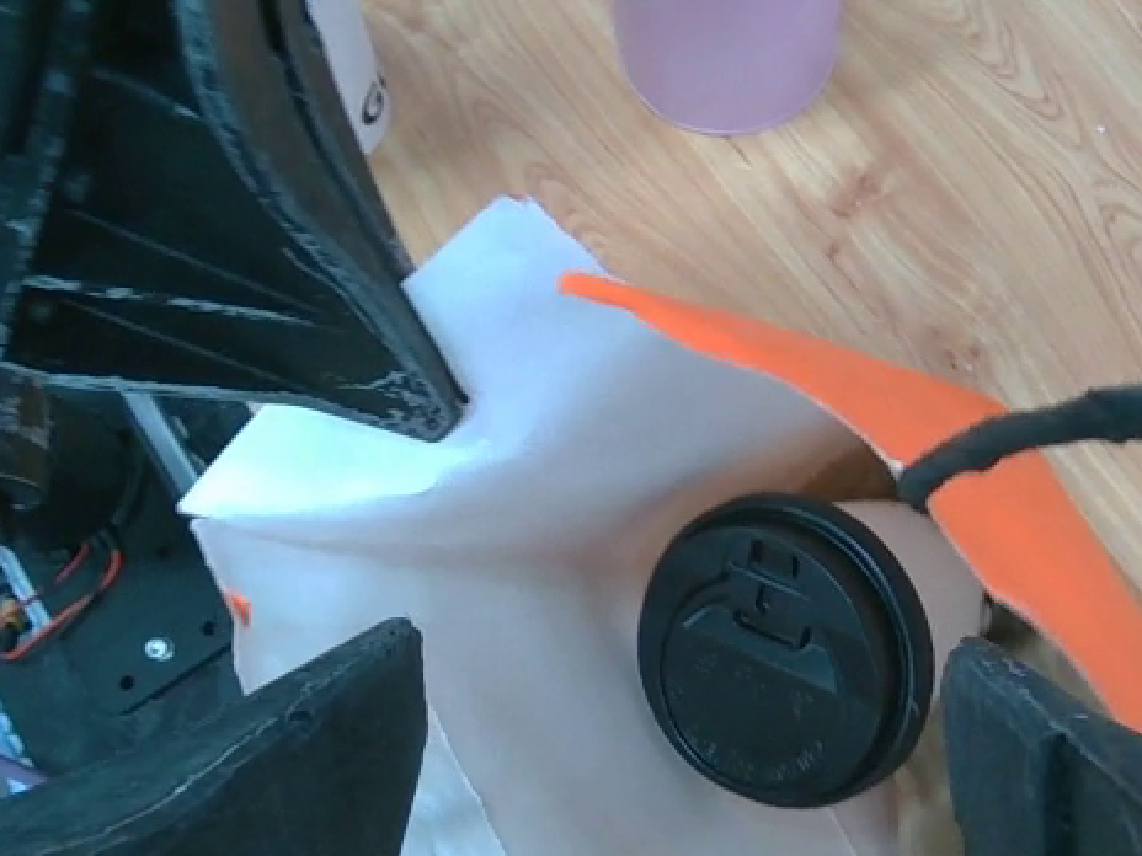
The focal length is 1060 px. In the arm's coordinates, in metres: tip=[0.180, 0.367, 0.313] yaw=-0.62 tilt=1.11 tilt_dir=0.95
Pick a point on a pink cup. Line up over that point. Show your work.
Pink cup: pixel (724, 20)
Where the gripper would land: (722, 727)
Error right in the picture ≈ 0.003 m
Error up in the picture ≈ 0.269 m
Picture right, in the arm's axes = (cos(yaw), sin(yaw)) = (cos(-0.62), sin(-0.62)) = (0.814, -0.581)
Picture up, in the arm's axes = (-sin(yaw), cos(yaw)) = (0.581, 0.814)
Move = error right × picture right + error up × picture up = 0.003 × (0.814, -0.581) + 0.269 × (0.581, 0.814) = (0.159, 0.217) m
New position = tip + move = (0.180, 0.367) + (0.159, 0.217) = (0.339, 0.584) m
Distance to move = √(0.159² + 0.217²) = 0.269 m
Lined up to begin with (within 0.02 m)? 0.269 ≥ 0.02, so no
